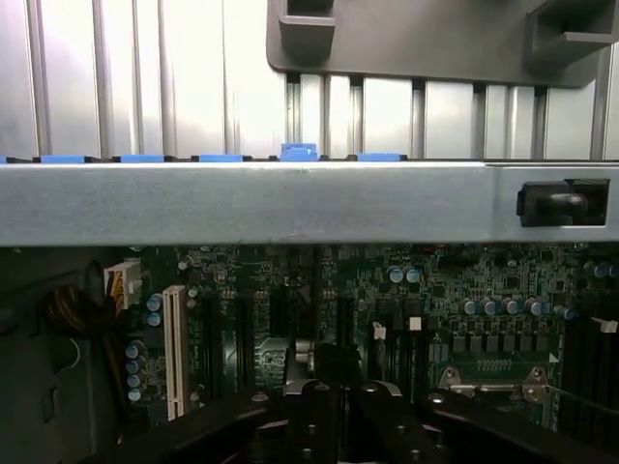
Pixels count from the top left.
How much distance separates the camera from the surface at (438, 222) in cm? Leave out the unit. 8
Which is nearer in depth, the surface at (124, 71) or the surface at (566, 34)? surface at (566, 34)
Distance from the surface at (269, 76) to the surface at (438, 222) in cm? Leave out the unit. 19
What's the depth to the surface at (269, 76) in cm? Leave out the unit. 24
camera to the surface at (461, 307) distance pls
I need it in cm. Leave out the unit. 23
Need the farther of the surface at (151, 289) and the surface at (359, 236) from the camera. surface at (151, 289)
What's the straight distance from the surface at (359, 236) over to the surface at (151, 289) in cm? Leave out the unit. 19
